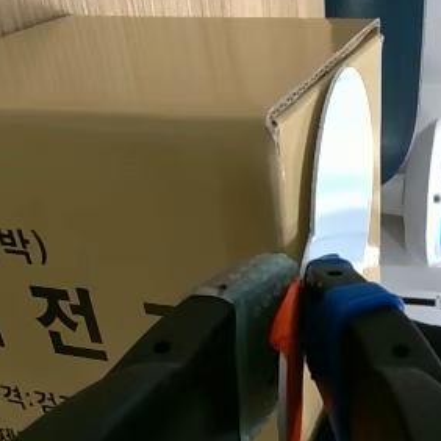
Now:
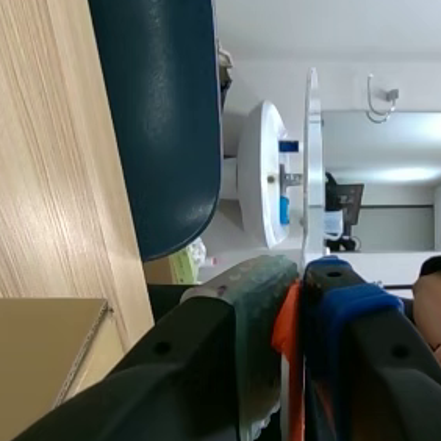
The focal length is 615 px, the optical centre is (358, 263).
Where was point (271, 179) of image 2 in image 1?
[437, 198]
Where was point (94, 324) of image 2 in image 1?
[364, 30]
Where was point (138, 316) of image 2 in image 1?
hidden
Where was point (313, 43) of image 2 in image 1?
out of view
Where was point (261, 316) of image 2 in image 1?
on the gripper
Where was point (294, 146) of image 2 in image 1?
out of view
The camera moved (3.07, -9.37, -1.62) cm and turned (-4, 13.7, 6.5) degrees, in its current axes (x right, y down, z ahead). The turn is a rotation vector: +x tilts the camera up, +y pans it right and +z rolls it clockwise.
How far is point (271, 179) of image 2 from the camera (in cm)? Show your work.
Same point in image 1: (437, 198)
Lens distortion: small
Corrected for the turn = (437, 198) rotated by (4, -13.7, -6.5) degrees = (279, 154)
Shift in y = 154 − 179 = -25 px
Pixels from centre = 154 − 263 = -109 px
Depth = (focal length × move down − pixels from centre × move ahead) ÷ shift = (615 × (-9.37) − (-109) × (-1.62)) ÷ (-25) = (-5762.55 − 176.58) ÷ (-25) = -5939.13 ÷ (-25) = 237.6 cm
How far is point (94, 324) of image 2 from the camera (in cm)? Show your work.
Same point in image 1: (364, 30)
Lens distortion: small
Corrected for the turn = (364, 30) rotated by (4, -13.7, -6.5) degrees = (181, -20)
Shift in y = -20 − 324 = -344 px
Pixels from centre = -20 − 263 = -283 px
Depth = (focal length × move down − pixels from centre × move ahead) ÷ shift = (615 × (-9.37) − (-283) × (-1.62)) ÷ (-344) = (-5762.55 − 458.46) ÷ (-344) = -6221.01 ÷ (-344) = 18.1 cm
